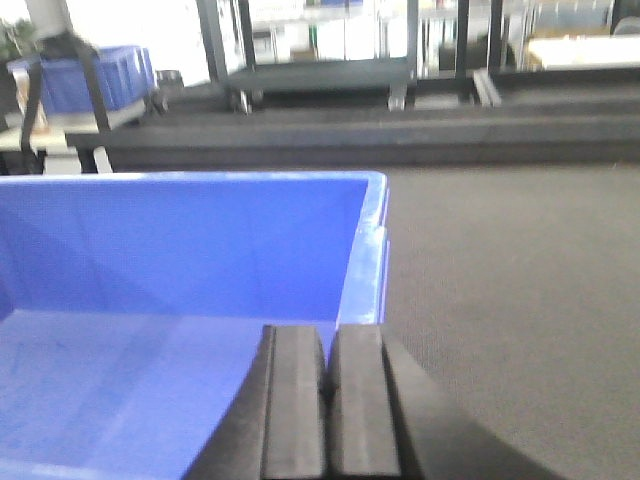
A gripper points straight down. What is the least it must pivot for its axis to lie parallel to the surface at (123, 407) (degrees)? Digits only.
88
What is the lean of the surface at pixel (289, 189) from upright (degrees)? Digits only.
1
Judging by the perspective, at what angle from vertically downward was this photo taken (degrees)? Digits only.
61
